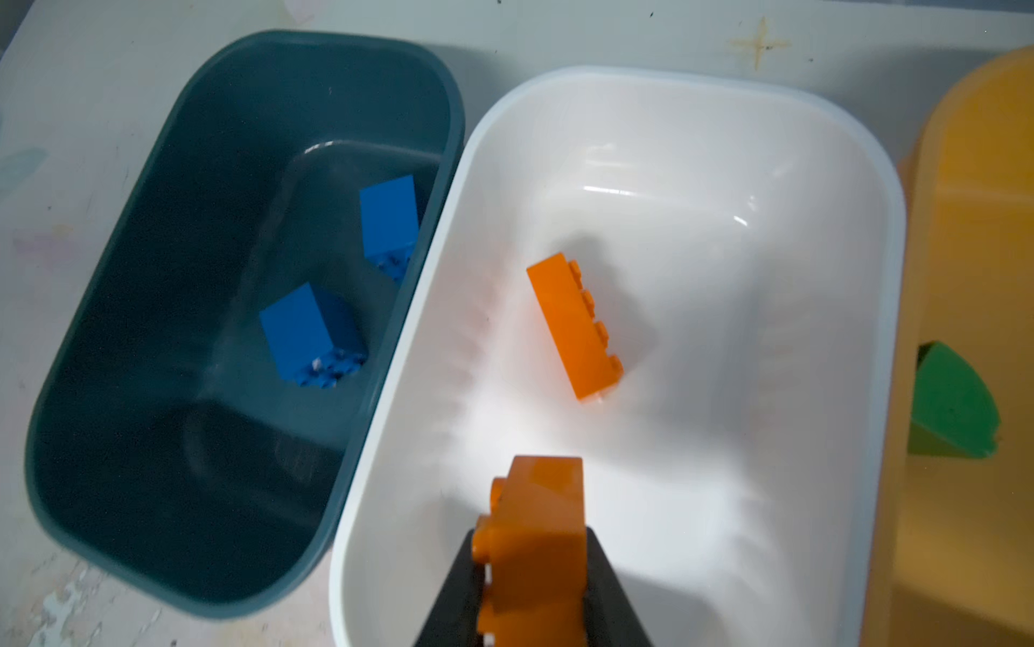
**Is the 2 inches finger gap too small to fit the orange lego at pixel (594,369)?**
No.

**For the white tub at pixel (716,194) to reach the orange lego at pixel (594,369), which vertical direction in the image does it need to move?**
down

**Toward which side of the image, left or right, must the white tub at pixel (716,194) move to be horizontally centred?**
left

